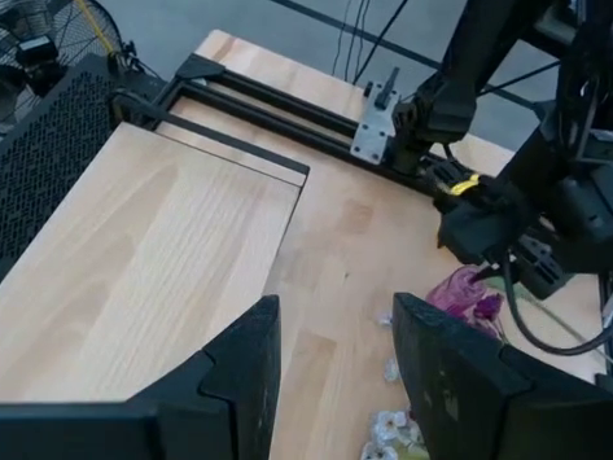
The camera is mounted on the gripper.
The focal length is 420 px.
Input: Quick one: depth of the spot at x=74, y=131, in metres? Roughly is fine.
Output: 0.91 m from the camera.
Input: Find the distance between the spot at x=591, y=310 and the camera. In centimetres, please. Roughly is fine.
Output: Roughly 64 cm.
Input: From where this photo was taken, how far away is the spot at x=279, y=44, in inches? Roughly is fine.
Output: Its depth is about 85 in.
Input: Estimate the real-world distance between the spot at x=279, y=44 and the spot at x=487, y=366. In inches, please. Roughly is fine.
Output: Around 91 in, point to point.
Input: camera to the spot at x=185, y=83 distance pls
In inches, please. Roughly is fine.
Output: I'd say 26 in.
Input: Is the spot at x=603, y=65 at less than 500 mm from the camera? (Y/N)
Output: Y.
